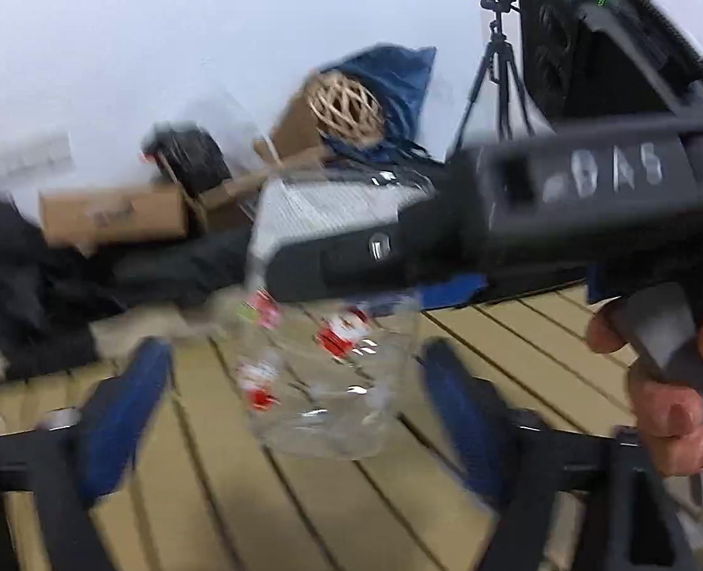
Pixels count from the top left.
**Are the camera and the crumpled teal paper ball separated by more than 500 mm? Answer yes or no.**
not visible

**I'd like to know the distance between the spot at column 70, row 264 and the wicker ball at column 347, row 109. Report lengths in mm. A rough figure will do.**
670 mm

**Can the camera see the tripod right now? Answer yes or no.**
yes

